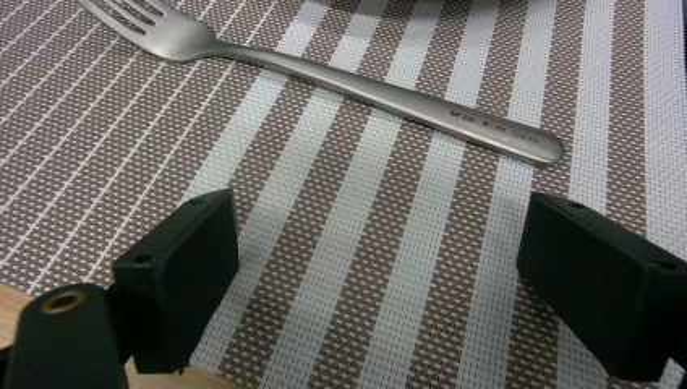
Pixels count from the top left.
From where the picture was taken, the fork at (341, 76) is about 0.126 m away.
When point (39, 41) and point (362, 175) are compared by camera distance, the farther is point (39, 41).
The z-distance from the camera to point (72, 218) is 0.107 m.
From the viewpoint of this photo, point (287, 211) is 0.107 m away.
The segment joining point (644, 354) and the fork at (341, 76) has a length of 0.109 m.
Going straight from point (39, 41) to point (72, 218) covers 0.087 m.
